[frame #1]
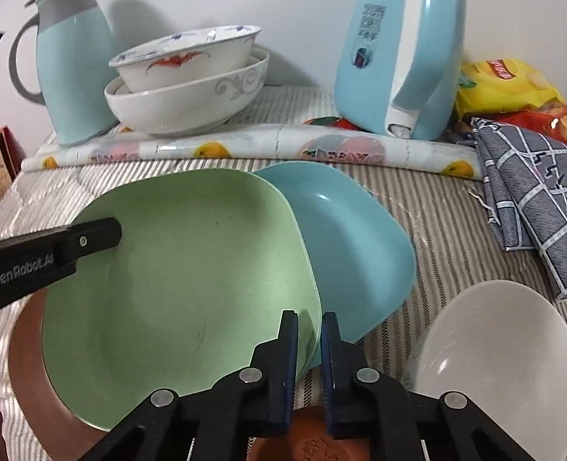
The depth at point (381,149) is 24.5 cm.
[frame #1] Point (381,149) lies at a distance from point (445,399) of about 22.8 cm.
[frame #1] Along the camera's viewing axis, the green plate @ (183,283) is 16.7 cm out.
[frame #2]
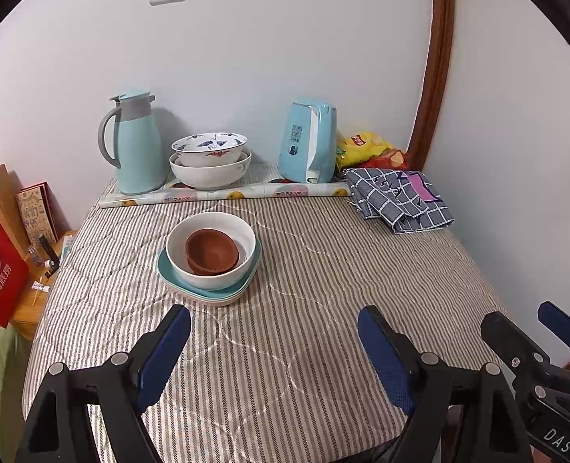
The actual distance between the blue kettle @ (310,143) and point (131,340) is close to 51.6 cm.
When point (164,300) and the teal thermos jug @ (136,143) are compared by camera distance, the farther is the teal thermos jug @ (136,143).
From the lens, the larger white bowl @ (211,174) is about 48.4 cm away.
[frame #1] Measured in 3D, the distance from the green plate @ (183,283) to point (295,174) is 11.8 cm.
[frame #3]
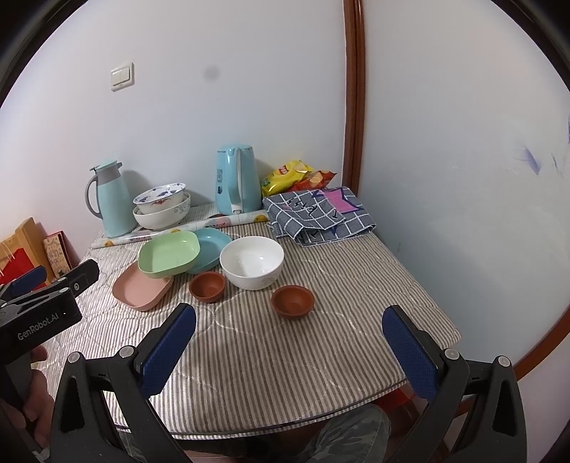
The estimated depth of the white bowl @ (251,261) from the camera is 44.9 cm.
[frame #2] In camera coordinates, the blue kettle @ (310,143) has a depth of 53.6 cm.
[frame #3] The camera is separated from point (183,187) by 62.7 cm.
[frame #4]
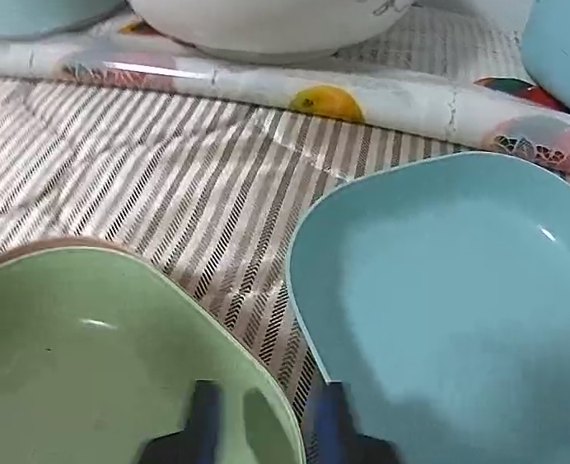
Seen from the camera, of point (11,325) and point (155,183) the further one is point (155,183).
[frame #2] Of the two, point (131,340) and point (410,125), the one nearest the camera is point (131,340).
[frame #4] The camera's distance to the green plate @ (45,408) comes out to 15.0 cm.
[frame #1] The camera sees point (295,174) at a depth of 22.2 cm.
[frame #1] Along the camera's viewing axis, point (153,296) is 16.2 cm out.
